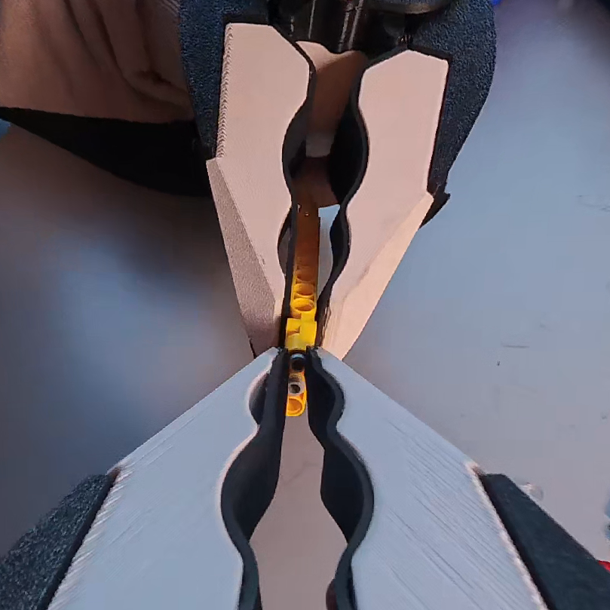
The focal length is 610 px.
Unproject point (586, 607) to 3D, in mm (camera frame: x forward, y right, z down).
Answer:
(68, 34, 37)

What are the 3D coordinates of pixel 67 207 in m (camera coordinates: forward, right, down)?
(0.305, -0.114, -0.043)

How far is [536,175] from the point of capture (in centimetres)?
35.7

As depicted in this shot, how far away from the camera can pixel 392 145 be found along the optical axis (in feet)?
0.599

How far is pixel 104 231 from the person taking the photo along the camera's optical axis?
0.295 metres

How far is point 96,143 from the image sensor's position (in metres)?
0.324

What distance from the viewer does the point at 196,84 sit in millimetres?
182

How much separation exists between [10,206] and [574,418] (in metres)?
0.271

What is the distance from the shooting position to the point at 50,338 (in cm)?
24.7

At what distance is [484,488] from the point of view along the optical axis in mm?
89

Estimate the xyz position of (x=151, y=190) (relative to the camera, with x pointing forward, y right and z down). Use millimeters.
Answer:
(320, -77, -53)

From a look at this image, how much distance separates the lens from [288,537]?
0.637ft

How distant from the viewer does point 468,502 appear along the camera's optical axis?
0.086m
